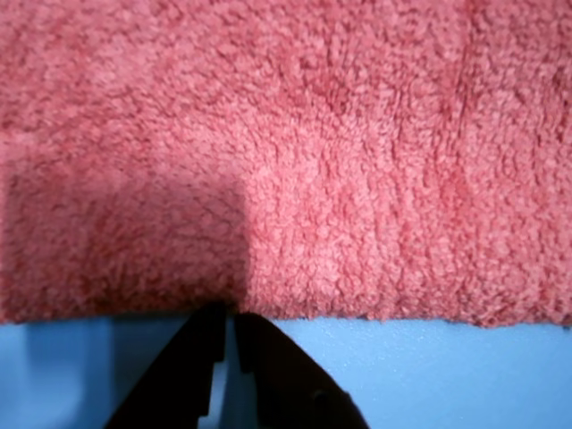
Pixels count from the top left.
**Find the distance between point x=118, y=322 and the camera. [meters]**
approx. 0.113 meters

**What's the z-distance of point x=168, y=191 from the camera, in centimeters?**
approx. 10.4 centimeters

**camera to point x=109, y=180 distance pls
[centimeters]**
approx. 10.4 centimeters

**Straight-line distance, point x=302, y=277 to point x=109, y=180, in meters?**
approx. 0.074 meters

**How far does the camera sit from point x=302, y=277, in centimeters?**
approx. 11.0 centimeters

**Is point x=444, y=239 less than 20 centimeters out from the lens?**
yes

